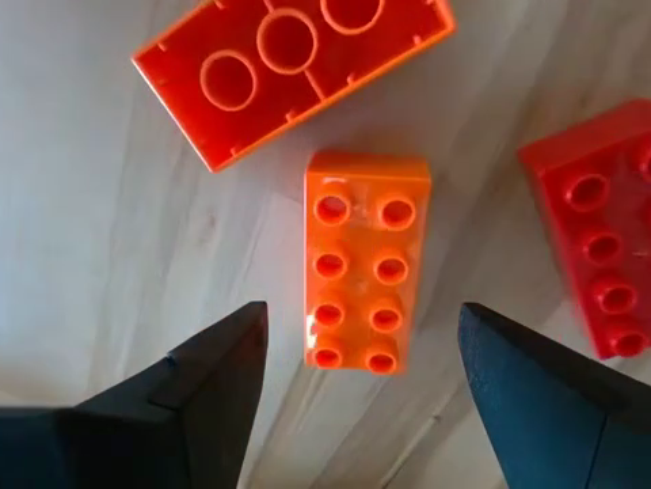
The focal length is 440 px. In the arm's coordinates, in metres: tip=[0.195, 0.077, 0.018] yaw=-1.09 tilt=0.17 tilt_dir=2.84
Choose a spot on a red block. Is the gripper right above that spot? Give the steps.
Red block: pixel (613, 169)
Spot straight below the gripper: (374, 293)
Gap right in the picture: about 0.053 m
Gap up in the picture: about 0.037 m
Picture right, in the arm's axes = (cos(yaw), sin(yaw)) = (cos(-1.09), sin(-1.09)) = (0.462, -0.887)
Picture up, in the arm's axes = (-sin(yaw), cos(yaw)) = (0.887, 0.462)
Move = gap right * picture right + gap up * picture up = 0.053 * (0.462, -0.887) + 0.037 * (0.887, 0.462) = (0.057, -0.030) m
Target = tip + move = (0.195, 0.077) + (0.057, -0.030) = (0.252, 0.047) m
Length of the move = sqrt(0.057^2 + (-0.030)^2) = 0.064 m
Lined up (within 0.02 m)? 0.064 >= 0.02, so no
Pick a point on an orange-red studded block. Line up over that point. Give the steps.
Orange-red studded block: pixel (365, 190)
Spot straight below the gripper: (374, 293)
Gap right in the picture: about -0.003 m
Gap up in the picture: about 0.029 m
Picture right, in the arm's axes = (cos(yaw), sin(yaw)) = (cos(-1.09), sin(-1.09)) = (0.462, -0.887)
Picture up, in the arm's axes = (-sin(yaw), cos(yaw)) = (0.887, 0.462)
Move = gap right * picture right + gap up * picture up = -0.003 * (0.462, -0.887) + 0.029 * (0.887, 0.462) = (0.024, 0.016) m
Target = tip + move = (0.195, 0.077) + (0.024, 0.016) = (0.219, 0.093) m
Length of the move = sqrt(0.024^2 + 0.016^2) = 0.029 m
Lined up before the move (within 0.02 m)? 0.029 >= 0.02, so no
